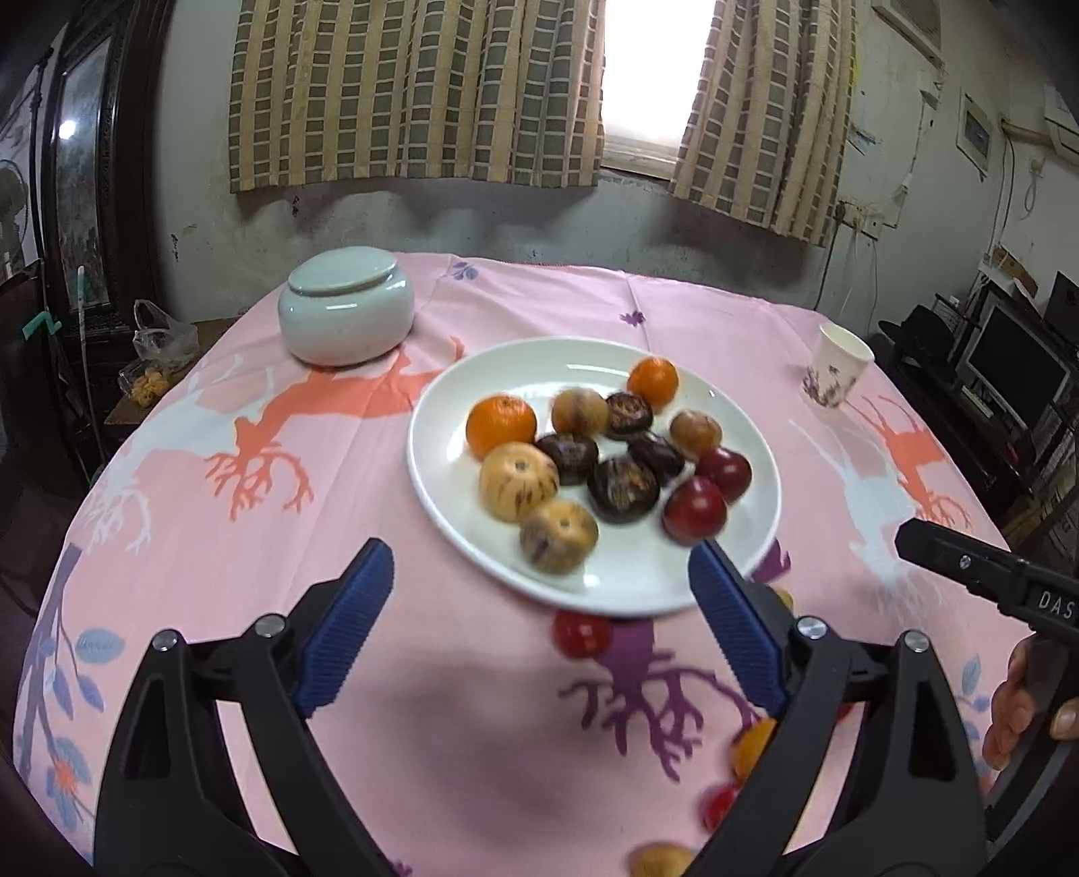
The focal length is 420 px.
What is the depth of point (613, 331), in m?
0.43
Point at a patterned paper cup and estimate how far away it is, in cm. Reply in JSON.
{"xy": [841, 357], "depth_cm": 33.4}
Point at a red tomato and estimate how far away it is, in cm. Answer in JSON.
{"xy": [694, 513], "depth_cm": 22.0}
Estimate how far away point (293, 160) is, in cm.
65.6
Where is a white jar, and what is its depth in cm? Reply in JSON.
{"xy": [346, 303], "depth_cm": 31.4}
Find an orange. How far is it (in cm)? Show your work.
Location: (504, 418)
Opposite edges: (466, 434), (534, 412)
Size in pixels = sqrt((534 - 466)^2 + (434 - 412)^2) = 71 px
True size: about 4.6 cm
Depth = focal length * true size / size in pixels = 420 * 4.6 / 71 = 27.2 cm
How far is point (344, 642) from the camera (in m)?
0.08
